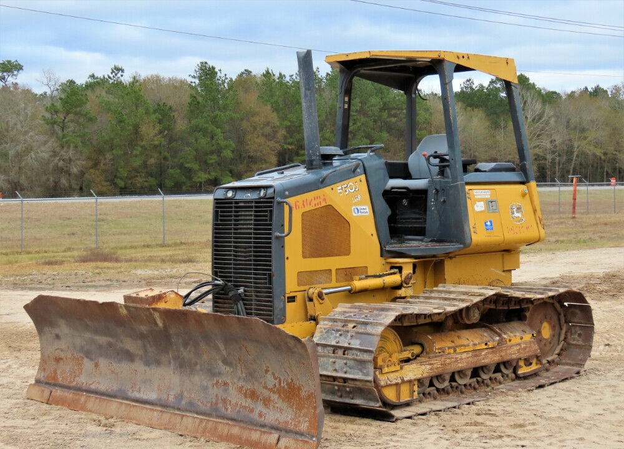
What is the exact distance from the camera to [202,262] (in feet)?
67.0

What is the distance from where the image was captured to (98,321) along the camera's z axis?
24.2 ft

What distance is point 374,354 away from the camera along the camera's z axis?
638cm

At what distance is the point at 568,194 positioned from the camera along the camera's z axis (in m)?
43.1

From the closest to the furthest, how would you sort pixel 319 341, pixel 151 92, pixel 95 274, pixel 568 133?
pixel 319 341 < pixel 95 274 < pixel 568 133 < pixel 151 92

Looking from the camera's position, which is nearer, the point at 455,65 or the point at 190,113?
the point at 455,65

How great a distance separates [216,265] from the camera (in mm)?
7500

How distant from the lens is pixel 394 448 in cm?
600

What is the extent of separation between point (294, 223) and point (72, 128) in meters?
48.8

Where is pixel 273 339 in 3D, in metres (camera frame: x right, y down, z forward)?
(-0.30, 0.90, 6.10)

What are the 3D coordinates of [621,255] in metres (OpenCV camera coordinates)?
(7.94, 0.81, 20.02)

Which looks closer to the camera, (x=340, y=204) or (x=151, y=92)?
(x=340, y=204)

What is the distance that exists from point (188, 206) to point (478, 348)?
26.4 metres

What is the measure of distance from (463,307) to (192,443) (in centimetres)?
274

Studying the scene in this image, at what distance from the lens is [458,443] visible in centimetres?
613

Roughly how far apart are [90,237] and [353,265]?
70.0ft

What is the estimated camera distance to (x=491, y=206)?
8.39 metres

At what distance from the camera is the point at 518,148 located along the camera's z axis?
9.12 metres

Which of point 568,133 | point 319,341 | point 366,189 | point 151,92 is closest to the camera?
point 319,341

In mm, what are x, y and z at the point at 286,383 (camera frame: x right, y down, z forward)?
(-203, 1252, 6125)

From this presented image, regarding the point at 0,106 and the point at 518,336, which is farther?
the point at 0,106

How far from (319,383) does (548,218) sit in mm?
27834

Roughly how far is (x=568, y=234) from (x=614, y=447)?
21.1 meters
